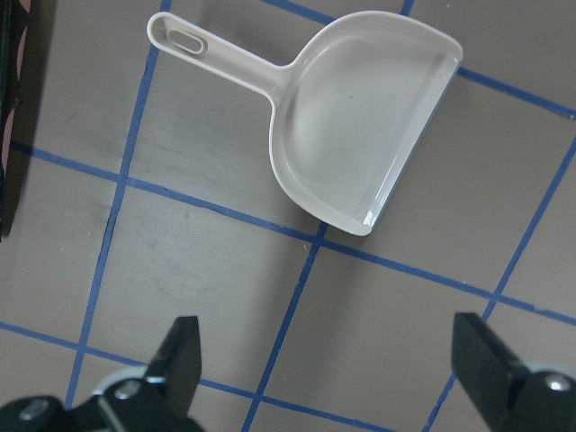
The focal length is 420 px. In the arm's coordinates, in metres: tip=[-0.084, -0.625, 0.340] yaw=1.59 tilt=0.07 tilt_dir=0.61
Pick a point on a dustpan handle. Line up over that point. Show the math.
Dustpan handle: at (173, 35)
Where the gripper would land: (300, 173)
Gap right in the image ≈ -0.122 m
Gap up in the image ≈ 0.143 m
Image right, in the arm's axes = (cos(yaw), sin(yaw)) = (cos(1.59), sin(1.59)) = (-0.019, 1.000)
Image up, in the arm's axes = (-sin(yaw), cos(yaw)) = (-1.000, -0.019)
Move = gap right × image right + gap up × image up = -0.122 × (-0.019, 1.000) + 0.143 × (-1.000, -0.019) = (-0.141, -0.125) m
Goal = tip + move = (-0.084, -0.625) + (-0.141, -0.125) = (-0.225, -0.750) m
Length of the move = √((-0.141)² + (-0.125)²) = 0.188 m
Already lined up (within 0.02 m)? 0.188 ≥ 0.02, so no
